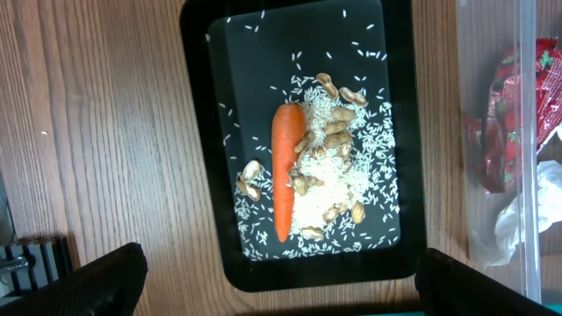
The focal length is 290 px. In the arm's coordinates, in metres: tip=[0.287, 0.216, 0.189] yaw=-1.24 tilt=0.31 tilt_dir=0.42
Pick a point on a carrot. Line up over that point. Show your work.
Carrot: at (286, 167)
Where the gripper would land: (286, 169)
Offset right in the picture: about 0.000 m
Offset up in the picture: about 0.002 m
Picture right, in the arm's axes = (cos(yaw), sin(yaw)) = (cos(-1.24), sin(-1.24)) = (0.325, -0.946)
Picture up, in the arm's axes = (-sin(yaw), cos(yaw)) = (0.946, 0.325)
Move = offset right * picture right + offset up * picture up = 0.000 * (0.325, -0.946) + 0.002 * (0.946, 0.325) = (0.002, 0.001) m
Goal = tip + move = (0.287, 0.216) + (0.002, 0.001) = (0.289, 0.217) m
Length of the move = sqrt(0.002^2 + 0.001^2) = 0.002 m
Lined up to begin with (within 0.02 m)? 0.002 < 0.02, so yes
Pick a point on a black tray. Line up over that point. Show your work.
Black tray: at (210, 132)
Where the gripper would land: (286, 169)
Offset right in the picture: about -0.076 m
Offset up in the picture: about 0.031 m
Picture right, in the arm's axes = (cos(yaw), sin(yaw)) = (cos(-1.24), sin(-1.24)) = (0.325, -0.946)
Picture up, in the arm's axes = (-sin(yaw), cos(yaw)) = (0.946, 0.325)
Move = offset right * picture right + offset up * picture up = -0.076 * (0.325, -0.946) + 0.031 * (0.946, 0.325) = (0.005, 0.082) m
Goal = tip + move = (0.287, 0.216) + (0.005, 0.082) = (0.292, 0.298) m
Length of the move = sqrt(0.005^2 + 0.082^2) = 0.082 m
Lined up to begin with (within 0.02 m)? 0.082 >= 0.02, so no
